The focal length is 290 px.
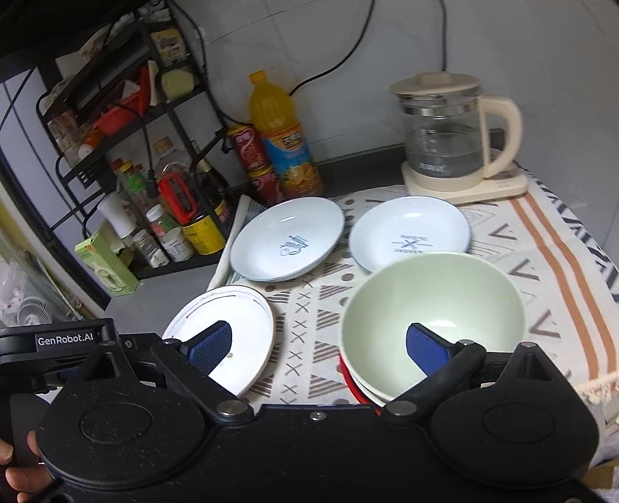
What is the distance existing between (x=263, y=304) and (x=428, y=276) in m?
0.22

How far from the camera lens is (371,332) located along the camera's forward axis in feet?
0.81

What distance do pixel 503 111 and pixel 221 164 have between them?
1.762 ft

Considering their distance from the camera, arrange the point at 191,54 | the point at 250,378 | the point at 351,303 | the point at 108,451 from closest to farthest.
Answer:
the point at 108,451 → the point at 351,303 → the point at 250,378 → the point at 191,54

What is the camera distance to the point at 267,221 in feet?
1.70

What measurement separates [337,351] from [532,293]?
0.25 meters

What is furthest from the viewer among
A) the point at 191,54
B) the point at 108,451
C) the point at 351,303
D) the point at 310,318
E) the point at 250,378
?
the point at 191,54

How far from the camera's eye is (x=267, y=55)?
0.44 meters

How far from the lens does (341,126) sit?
54.1 cm

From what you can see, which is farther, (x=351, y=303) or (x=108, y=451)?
(x=351, y=303)

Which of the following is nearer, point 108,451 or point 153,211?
point 108,451

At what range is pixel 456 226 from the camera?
1.201ft

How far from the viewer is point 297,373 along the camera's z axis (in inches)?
12.27

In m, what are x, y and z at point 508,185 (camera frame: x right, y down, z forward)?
(0.310, -0.114, 0.384)

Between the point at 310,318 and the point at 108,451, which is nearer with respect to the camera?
the point at 108,451

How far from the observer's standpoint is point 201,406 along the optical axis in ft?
0.18

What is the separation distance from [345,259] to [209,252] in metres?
0.26

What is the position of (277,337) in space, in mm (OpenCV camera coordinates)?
(-51, 104, 354)

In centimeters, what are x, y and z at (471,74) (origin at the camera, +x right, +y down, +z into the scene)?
(30.3, -35.8, 42.5)

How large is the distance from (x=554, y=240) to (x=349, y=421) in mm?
419

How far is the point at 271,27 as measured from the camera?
0.40 meters

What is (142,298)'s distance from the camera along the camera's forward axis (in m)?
0.54

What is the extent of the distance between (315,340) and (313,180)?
0.32 m
